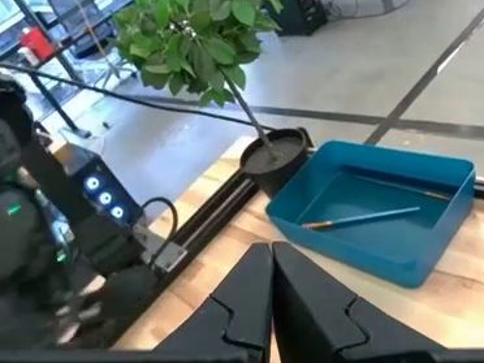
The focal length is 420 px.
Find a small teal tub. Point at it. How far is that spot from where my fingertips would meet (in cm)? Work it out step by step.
Where the fingertips would meet: at (278, 264), depth ~ 10.9 cm
Small teal tub: at (357, 181), depth ~ 71.9 cm
Ahead = object depth - fingertip depth = 71.9 - 10.9 = 61.0 cm
Right of the fingertips ~ 19.2 cm
Down from the fingertips ~ -3.7 cm
Straight-line distance = sqrt(ahead**2 + right**2 + down**2) = sqrt(61.0**2 + 19.2**2 + (-3.7)**2) = 64.1 cm
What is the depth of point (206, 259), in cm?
74.7
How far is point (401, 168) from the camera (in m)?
0.651
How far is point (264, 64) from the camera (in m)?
3.576
